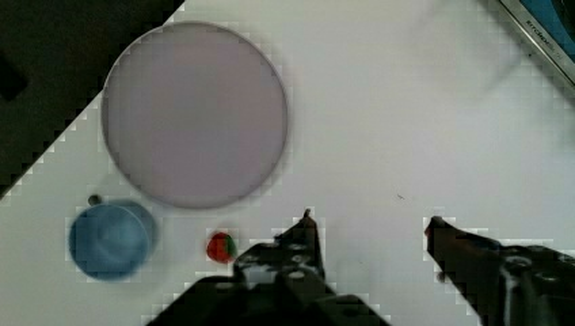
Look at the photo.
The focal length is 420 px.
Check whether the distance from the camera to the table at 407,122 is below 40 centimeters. nope
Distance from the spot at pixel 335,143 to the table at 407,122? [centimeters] roughly 10.3 centimeters
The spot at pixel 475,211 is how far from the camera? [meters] It's about 0.567 meters away.
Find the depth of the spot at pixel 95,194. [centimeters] Close to 55.6 centimeters.
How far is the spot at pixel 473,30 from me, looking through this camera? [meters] Roughly 0.583 meters from the viewpoint.
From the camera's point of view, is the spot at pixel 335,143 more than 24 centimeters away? yep
